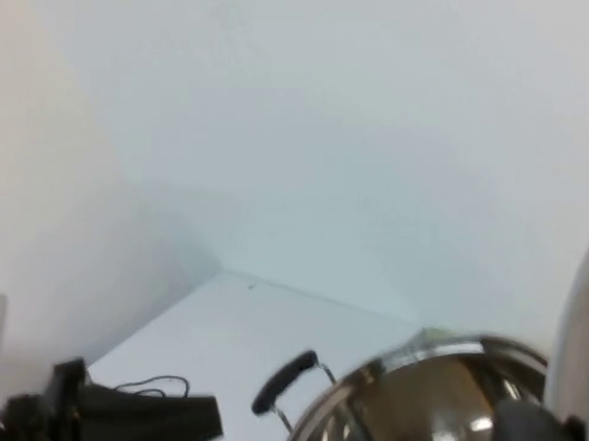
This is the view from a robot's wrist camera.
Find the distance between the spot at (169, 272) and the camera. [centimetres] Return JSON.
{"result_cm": 154.6}
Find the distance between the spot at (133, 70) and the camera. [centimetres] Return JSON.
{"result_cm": 115.1}
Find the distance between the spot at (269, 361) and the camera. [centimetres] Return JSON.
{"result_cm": 102.5}
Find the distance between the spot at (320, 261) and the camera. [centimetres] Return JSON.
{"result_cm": 105.3}
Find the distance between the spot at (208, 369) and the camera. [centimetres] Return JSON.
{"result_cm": 108.2}
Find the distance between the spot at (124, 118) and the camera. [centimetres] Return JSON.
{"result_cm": 129.8}
